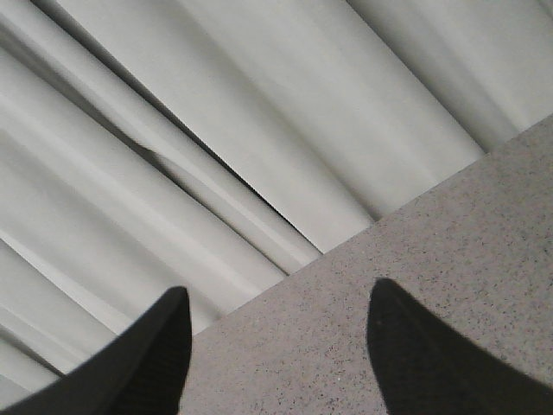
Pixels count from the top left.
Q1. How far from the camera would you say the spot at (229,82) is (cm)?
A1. 54.0 centimetres

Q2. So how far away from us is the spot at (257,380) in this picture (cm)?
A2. 53.5 centimetres

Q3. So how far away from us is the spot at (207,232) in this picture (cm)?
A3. 66.3 centimetres

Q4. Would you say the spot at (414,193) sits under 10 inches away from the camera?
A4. no

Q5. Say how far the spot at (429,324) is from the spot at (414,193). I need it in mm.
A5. 513 millimetres

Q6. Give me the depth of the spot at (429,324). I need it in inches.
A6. 3.5 inches

